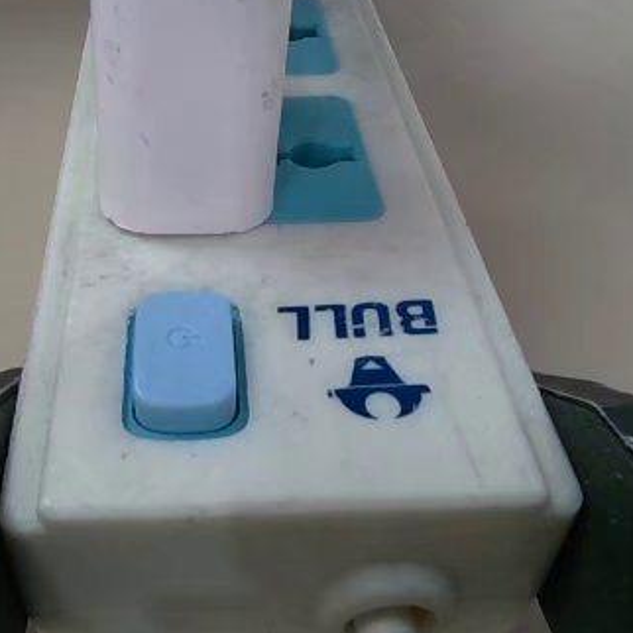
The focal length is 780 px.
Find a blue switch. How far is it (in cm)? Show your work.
Pixel: (181, 366)
Edge pixels: (126, 364), (242, 364)
Span in the image = 242 - 126 = 116 px
True span ≈ 1.2 cm
Distance from the camera = focal length * true span / span in the image = 780 * 1.2 / 116 = 8.1 cm
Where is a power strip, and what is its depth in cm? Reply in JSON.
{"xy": [274, 343], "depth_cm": 8.4}
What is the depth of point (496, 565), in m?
0.076
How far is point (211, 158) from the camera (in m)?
0.090
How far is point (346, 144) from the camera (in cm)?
11.1
